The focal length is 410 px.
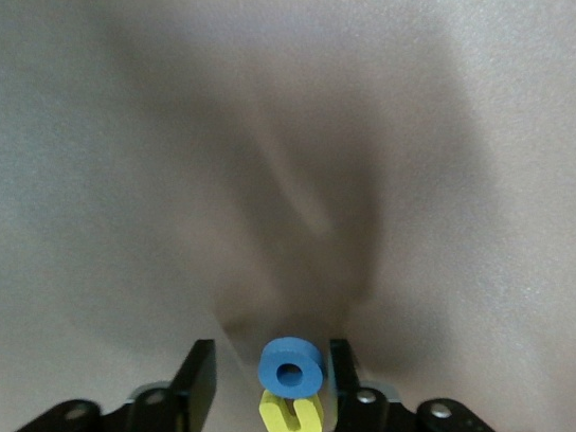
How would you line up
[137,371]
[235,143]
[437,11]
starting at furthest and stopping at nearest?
1. [137,371]
2. [235,143]
3. [437,11]

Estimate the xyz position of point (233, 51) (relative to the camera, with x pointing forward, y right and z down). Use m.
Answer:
(0.115, -0.015, -0.047)

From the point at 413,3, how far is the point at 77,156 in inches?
4.44

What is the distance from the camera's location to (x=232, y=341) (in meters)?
0.160

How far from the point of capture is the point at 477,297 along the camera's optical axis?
13.6cm

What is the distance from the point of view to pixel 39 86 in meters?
0.128

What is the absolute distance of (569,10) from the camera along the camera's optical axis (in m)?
0.099

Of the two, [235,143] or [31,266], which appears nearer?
[235,143]

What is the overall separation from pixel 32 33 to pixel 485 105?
0.133 meters

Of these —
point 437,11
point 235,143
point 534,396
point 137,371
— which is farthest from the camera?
point 137,371

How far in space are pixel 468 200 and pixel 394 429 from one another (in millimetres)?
68

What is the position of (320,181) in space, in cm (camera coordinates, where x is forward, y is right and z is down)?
(12.7, 1.0, -1.1)

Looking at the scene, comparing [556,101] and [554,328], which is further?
[554,328]

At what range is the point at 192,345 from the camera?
0.539 ft

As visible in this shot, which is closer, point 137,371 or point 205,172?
point 205,172

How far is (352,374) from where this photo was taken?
0.434 feet

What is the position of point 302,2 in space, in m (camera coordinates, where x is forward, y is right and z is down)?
(0.107, 0.004, -0.057)

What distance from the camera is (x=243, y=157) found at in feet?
0.419

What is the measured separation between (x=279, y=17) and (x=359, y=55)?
24 millimetres

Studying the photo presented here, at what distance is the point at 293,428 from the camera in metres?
0.165

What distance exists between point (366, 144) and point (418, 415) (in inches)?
2.98

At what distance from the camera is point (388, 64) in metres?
0.110
